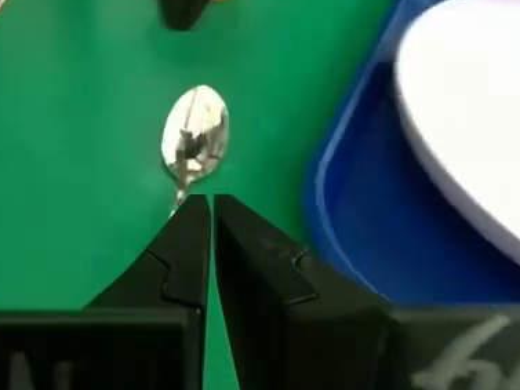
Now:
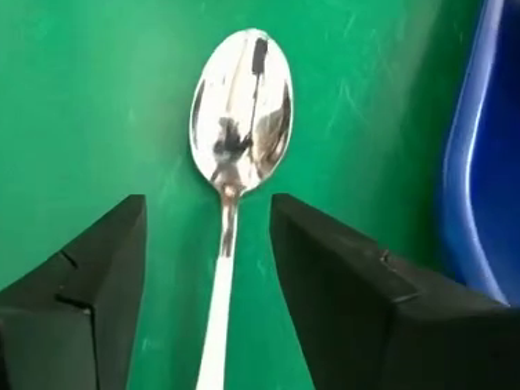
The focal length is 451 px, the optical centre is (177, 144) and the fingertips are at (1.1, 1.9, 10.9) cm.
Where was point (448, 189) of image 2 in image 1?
[313, 193]
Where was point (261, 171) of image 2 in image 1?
[205, 165]
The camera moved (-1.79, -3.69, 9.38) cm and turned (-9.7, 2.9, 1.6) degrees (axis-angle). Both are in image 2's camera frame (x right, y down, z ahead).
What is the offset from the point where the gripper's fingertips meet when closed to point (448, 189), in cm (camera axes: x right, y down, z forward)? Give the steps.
In image 1: (313, 193)
Lens distortion: small
Without the rotation = (313, 193) rotated by (9.7, -2.9, -1.6) degrees = (288, 113)
Disparity in x = 288 - 448 = -160 px
Pixels from centre = 288 - 177 = 111 px
Depth = (focal length × move right - pixels from centre × move ahead) / disparity = (451 × (-1.79) - 111 × 9.38) / (-160) = (-807.29 - 1041.18) / (-160) = -1848.47 / (-160) = 11.6 cm
Right of the camera = (x - centre x) × depth / focal length = (448 - 177) × 11.6 / 451 = 7.0 cm
Down from the camera = (y - centre y) × depth / focal length = (189 - 144) × 11.6 / 451 = 1.2 cm
From the fingertips = (right, down, depth) - fingertips = (7.0, 1.2, 11.6) - (1.1, 1.9, 10.9) = (5.9, -0.7, 0.7) cm
Between the fingers? no
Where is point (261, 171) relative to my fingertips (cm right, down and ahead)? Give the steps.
In image 1: (205, 165)
Lens distortion: small
Without the rotation = (205, 165) rotated by (9.7, -2.9, -1.6) degrees = (182, 88)
Disparity in y = 88 - 171 = -83 px
Pixels from centre = 88 - 144 = -56 px
Depth = (focal length × move down - pixels from centre × move ahead) / disparity = (451 × (-3.69) - (-56) × 9.38) / (-83) = (-1664.19 - (-525.28)) / (-83) = -1138.91 / (-83) = 13.7 cm
Right of the camera = (x - centre x) × depth / focal length = (261 - 177) × 13.7 / 451 = 2.6 cm
Down from the camera = (y - centre y) × depth / focal length = (171 - 144) × 13.7 / 451 = 0.8 cm
From the fingertips = (right, down, depth) - fingertips = (2.6, 0.8, 13.7) - (1.1, 1.9, 10.9) = (1.5, -1.1, 2.8) cm
Between the fingers? no
